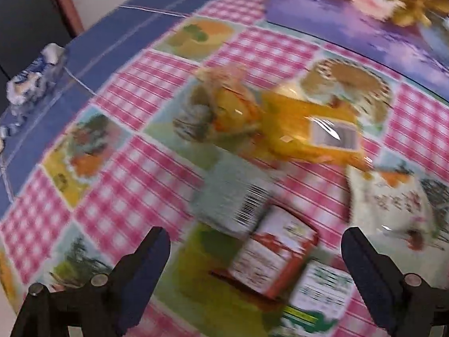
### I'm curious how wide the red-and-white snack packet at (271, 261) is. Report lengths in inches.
Approx. 2 inches.

